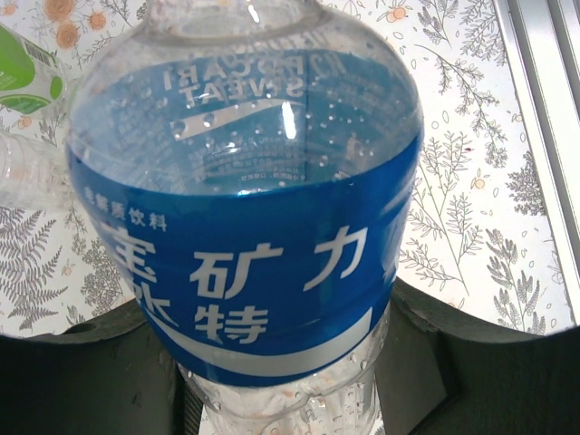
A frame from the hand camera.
The range from the camera to the green bottle @ [23, 68] is 31.5 centimeters.
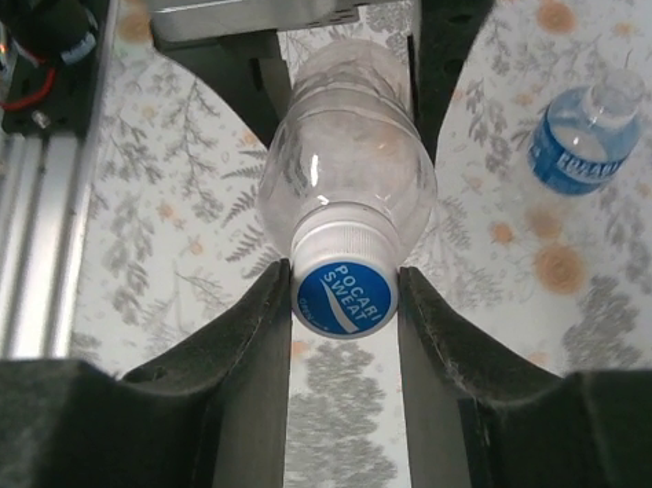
The range from the camera to the blue cap @ [344, 290] is 14.2 centimeters.
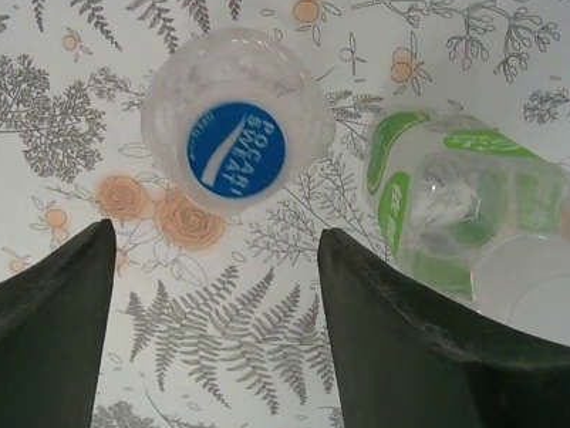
The range from the camera to the white cap @ [546, 292] is 15.5 centimeters.
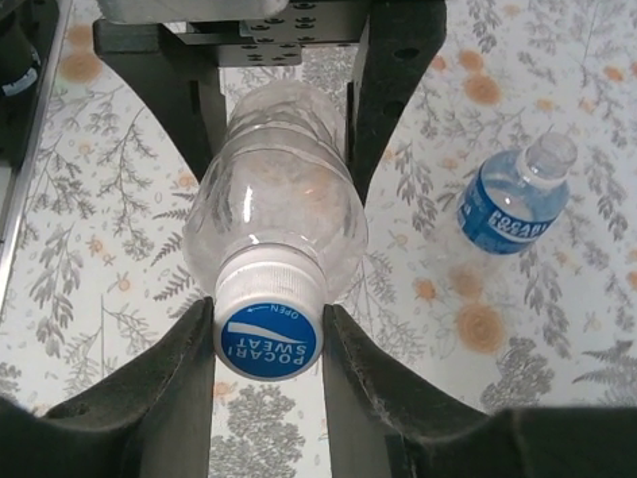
The range from the camera to the blue label @ [497, 226] is 36.9 centimeters.
